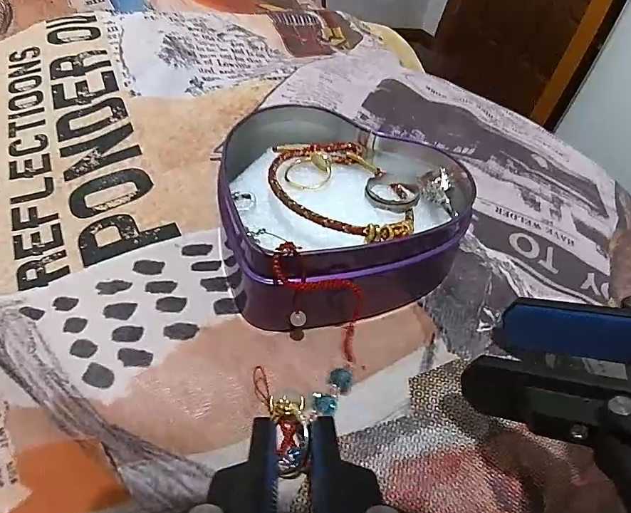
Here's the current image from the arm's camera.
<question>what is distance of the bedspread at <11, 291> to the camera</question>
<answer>roughly 138mm</answer>
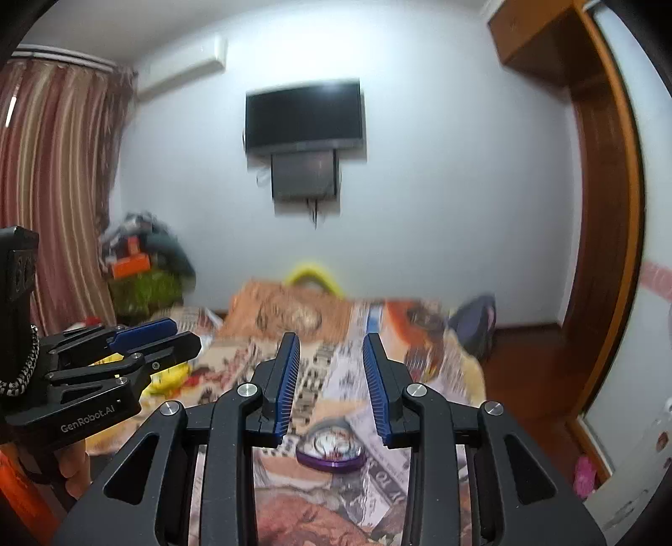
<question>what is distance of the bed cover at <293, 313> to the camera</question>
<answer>roughly 845mm</answer>
